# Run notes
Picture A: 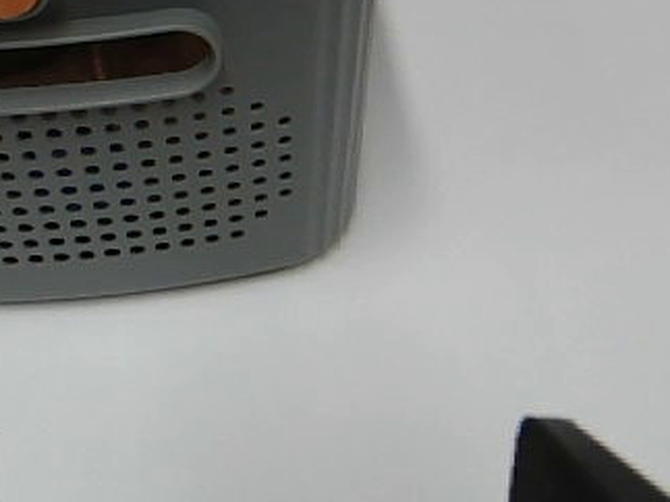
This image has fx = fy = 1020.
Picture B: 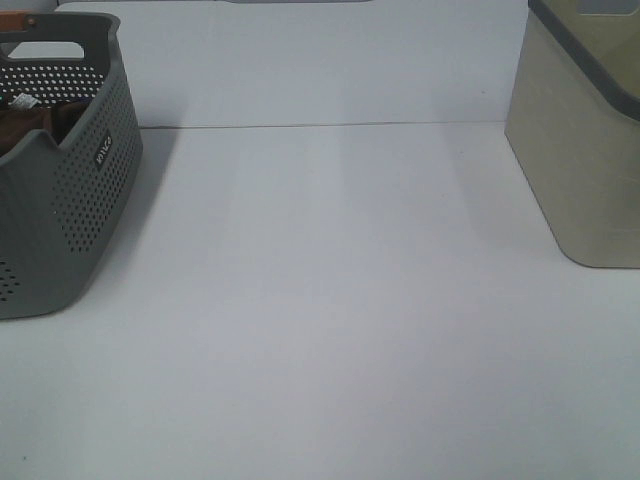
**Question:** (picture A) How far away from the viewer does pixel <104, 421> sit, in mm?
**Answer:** 412 millimetres.

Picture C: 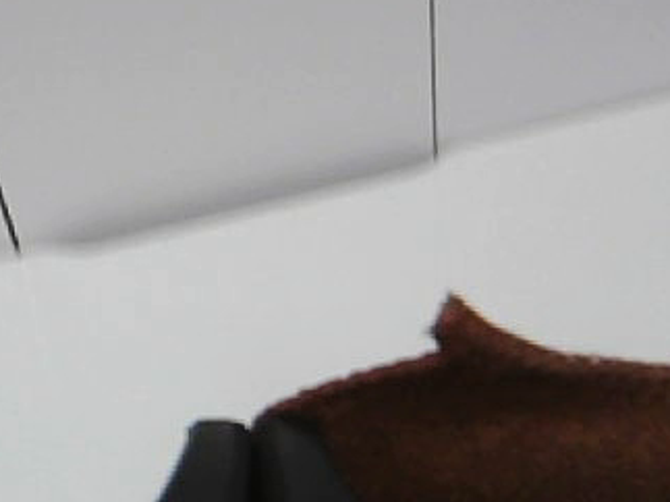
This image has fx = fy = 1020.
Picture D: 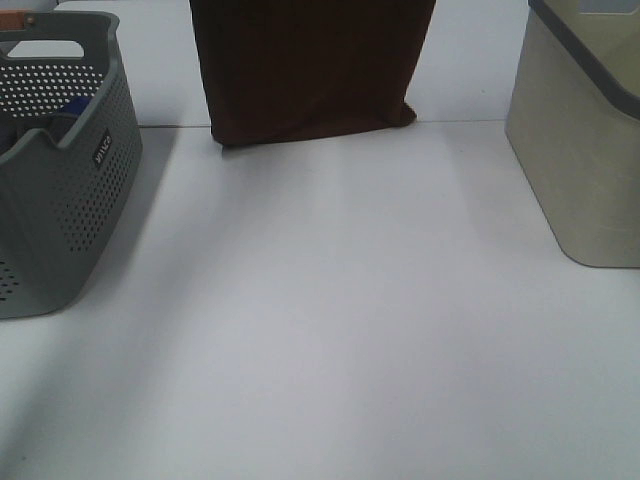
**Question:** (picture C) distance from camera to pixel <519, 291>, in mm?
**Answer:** 862 millimetres.

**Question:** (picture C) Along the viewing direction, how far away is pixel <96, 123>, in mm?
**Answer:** 836 millimetres.

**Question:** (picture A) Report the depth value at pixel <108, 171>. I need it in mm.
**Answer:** 377 millimetres.

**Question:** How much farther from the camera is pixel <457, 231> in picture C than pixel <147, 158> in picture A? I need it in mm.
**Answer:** 571 millimetres.

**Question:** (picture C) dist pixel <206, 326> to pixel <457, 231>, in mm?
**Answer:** 251 millimetres.

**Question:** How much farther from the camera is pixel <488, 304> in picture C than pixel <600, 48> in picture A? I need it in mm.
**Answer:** 295 millimetres.

